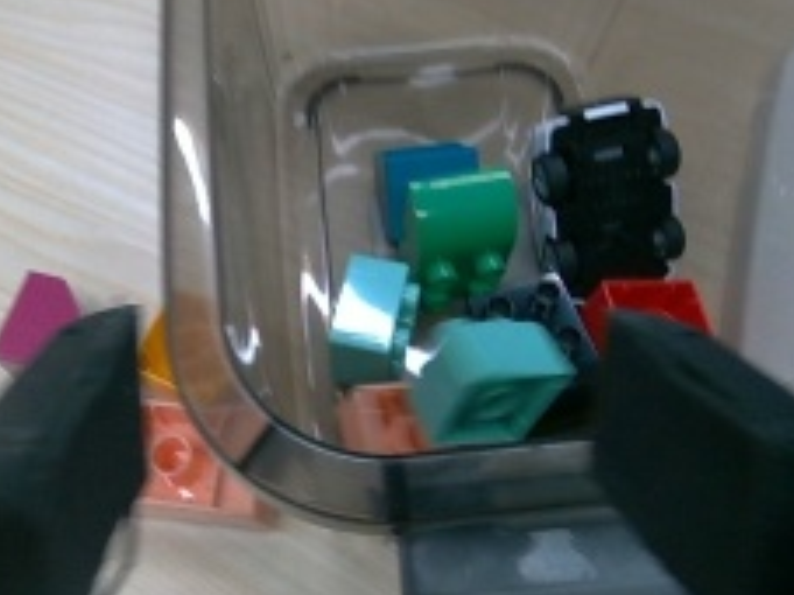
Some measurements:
**Question:** If the arms must not cross, with one working from the image's left and the other from its right, which object goes to the left arm, the magenta block at (43,309) or the toy car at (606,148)?
[1] the toy car [2] the magenta block
**Answer:** [2] the magenta block

**Question:** If I tell a helper to swap the studded teal plastic brick at (459,229) with the toy car, in which direction would they carry the studded teal plastic brick at (459,229) across the image, right or left?
[1] right [2] left
**Answer:** [1] right

**Question:** In a left-to-right mirrored copy of this picture, which half holds the magenta block at (43,309): left or right?
[1] left [2] right
**Answer:** [2] right

